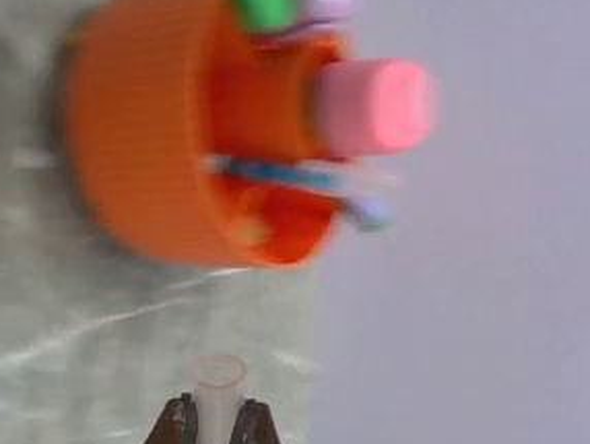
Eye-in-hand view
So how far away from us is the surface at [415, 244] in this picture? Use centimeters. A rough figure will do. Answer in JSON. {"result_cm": 60}
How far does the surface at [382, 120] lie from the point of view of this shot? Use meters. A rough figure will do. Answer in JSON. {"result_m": 0.36}
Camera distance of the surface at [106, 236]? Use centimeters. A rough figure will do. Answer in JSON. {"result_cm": 42}
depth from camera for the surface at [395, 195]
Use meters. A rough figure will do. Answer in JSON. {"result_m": 0.61}
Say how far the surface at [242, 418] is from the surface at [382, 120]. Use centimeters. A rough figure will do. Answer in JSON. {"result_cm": 25}
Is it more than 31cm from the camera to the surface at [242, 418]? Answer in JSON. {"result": false}
